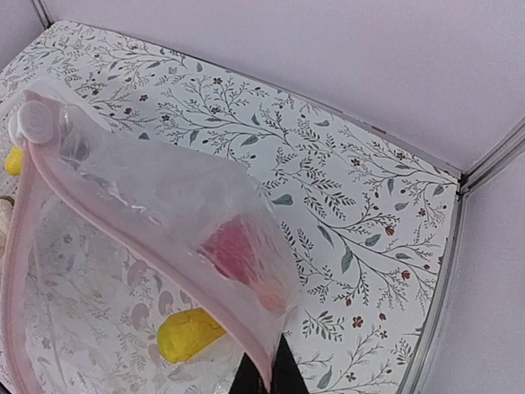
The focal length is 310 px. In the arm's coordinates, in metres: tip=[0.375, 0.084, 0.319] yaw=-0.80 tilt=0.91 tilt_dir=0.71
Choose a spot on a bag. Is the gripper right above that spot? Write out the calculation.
Bag: at (95, 268)
Going straight down, the gripper lands at: (251, 333)
Gap right in the picture ≈ -0.215 m
Gap up in the picture ≈ 0.074 m
Picture right, in the arm's axes = (cos(yaw), sin(yaw)) = (cos(-0.80), sin(-0.80)) = (0.697, -0.717)
Picture up, in the arm's axes = (-sin(yaw), cos(yaw)) = (0.717, 0.697)
Move = gap right * picture right + gap up * picture up = -0.215 * (0.697, -0.717) + 0.074 * (0.717, 0.697) = (-0.097, 0.206) m
Target = tip + move = (0.375, 0.084) + (-0.097, 0.206) = (0.278, 0.290) m
Distance to move = sqrt((-0.097)^2 + 0.206^2) = 0.228 m
Lined up (within 0.02 m)? 0.228 >= 0.02, so no
